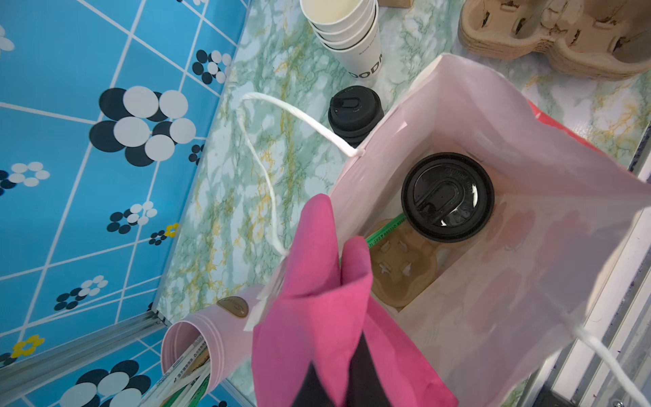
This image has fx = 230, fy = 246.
Looking at this photo, is the spot at <173, 212> farther from the camera than the spot at <604, 63>?
Yes
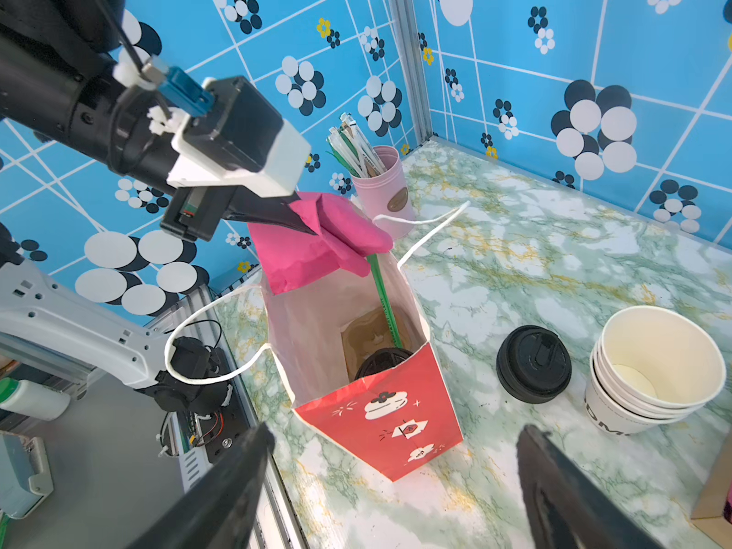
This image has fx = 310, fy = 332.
Looking at this photo, is the spot at <578, 41> farther from the camera than the spot at <699, 471>?
Yes
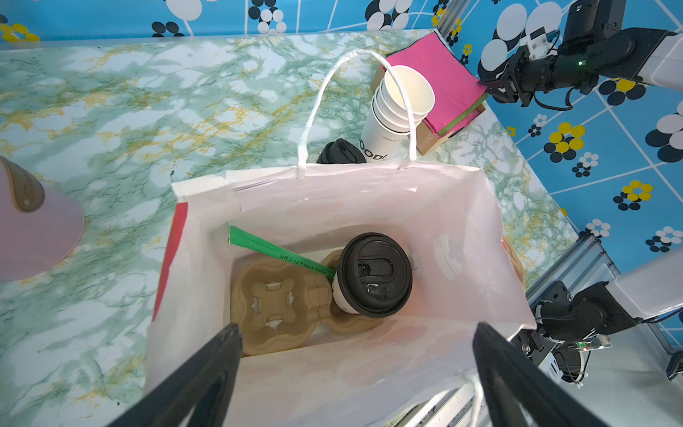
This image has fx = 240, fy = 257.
Looking at this photo, is the takeout coffee at pixel <374, 276> farther from the camera than the paper bag at pixel <333, 207>?
Yes
